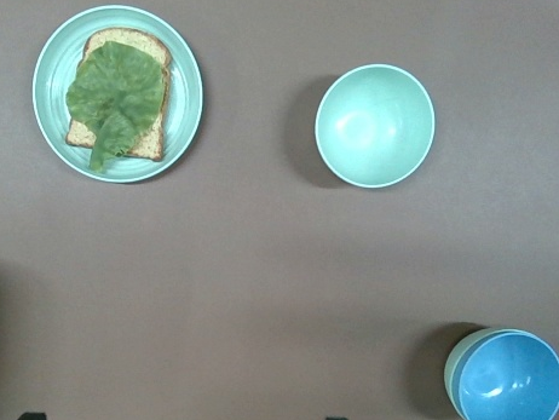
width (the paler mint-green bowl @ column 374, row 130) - 13 centimeters.
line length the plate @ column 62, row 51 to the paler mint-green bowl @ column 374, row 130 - 38 centimeters.
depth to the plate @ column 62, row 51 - 55 centimeters.
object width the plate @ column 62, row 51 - 20 centimeters.
